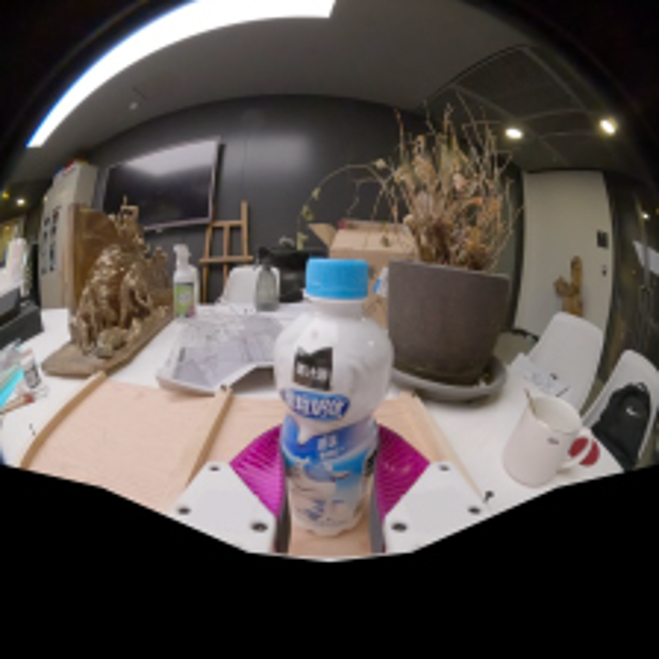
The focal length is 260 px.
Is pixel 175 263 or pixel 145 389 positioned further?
pixel 175 263

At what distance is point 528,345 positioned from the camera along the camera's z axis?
2.815 metres

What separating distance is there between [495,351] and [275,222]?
9.190 feet

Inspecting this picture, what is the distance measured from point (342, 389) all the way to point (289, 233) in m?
2.411

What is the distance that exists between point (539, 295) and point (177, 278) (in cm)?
417.9

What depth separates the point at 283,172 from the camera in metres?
2.095

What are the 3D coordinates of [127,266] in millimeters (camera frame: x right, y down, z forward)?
(-549, -167, 513)

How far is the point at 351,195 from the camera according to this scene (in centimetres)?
227.6

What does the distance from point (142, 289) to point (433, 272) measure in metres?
0.677

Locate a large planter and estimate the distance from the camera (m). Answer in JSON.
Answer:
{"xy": [448, 319], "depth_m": 0.340}

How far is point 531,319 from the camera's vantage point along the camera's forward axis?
304.5 cm

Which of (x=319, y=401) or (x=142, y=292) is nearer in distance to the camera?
(x=319, y=401)

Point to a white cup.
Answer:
[545,442]

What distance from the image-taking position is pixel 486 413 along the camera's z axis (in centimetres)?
32.7

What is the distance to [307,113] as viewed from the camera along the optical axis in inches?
75.50

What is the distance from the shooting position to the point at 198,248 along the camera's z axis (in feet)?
7.088

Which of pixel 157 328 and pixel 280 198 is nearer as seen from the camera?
pixel 157 328

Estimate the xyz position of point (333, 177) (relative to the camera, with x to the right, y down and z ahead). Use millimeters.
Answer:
(27, -1455, 2192)

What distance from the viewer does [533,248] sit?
9.212 feet
